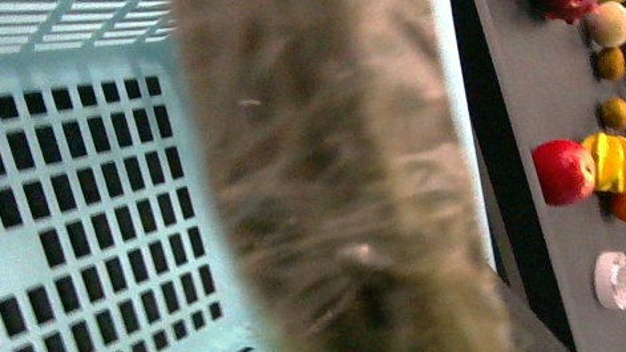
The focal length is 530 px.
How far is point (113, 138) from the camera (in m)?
0.316
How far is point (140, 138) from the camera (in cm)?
32.8
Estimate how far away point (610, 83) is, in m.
1.108
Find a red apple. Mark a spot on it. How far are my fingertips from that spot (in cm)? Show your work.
Where the fingertips would meet: pixel (436, 273), depth ≈ 10.2 cm
Red apple: pixel (564, 164), depth ≈ 75.1 cm
Ahead = object depth - fingertip depth = 75.1 - 10.2 = 64.9 cm
Right of the fingertips ≈ 24.7 cm
Down from the fingertips ≈ -3.7 cm
Straight-line distance = √(ahead² + right² + down²) = √(64.9² + 24.7² + (-3.7)²) = 69.5 cm
